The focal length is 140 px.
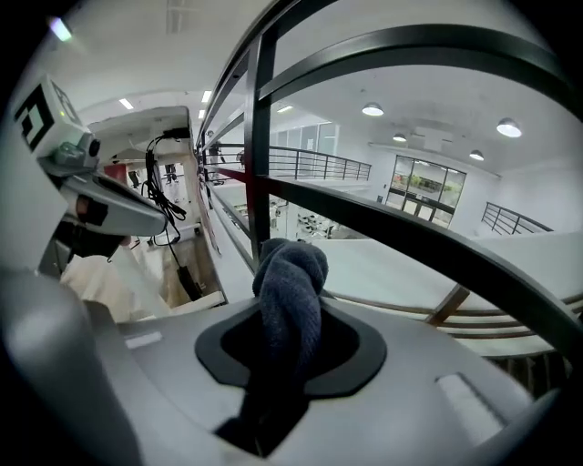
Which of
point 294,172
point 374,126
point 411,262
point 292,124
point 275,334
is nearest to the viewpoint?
point 275,334

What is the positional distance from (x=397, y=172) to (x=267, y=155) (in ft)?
26.36

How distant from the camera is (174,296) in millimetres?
578

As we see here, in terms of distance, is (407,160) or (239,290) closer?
(239,290)

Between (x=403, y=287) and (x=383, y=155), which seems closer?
(x=403, y=287)

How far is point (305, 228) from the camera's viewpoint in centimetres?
511.4

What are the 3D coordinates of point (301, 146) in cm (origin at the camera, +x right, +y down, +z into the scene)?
(31.5, -386.6, 577.3)

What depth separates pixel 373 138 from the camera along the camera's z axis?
5.53 meters

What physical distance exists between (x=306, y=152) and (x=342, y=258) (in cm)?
311.2

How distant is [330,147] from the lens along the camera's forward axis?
4.72 meters

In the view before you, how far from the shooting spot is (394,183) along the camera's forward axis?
5.93m

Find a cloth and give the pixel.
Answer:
[290, 278]

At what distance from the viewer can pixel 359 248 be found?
5.652 feet

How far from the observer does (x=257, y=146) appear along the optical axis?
0.793 feet

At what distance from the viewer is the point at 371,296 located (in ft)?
5.49

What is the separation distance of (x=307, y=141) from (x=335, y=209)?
257.81 inches

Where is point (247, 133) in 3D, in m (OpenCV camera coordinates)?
(-0.098, -0.201, 0.243)

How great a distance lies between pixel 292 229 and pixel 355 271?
2.91 meters
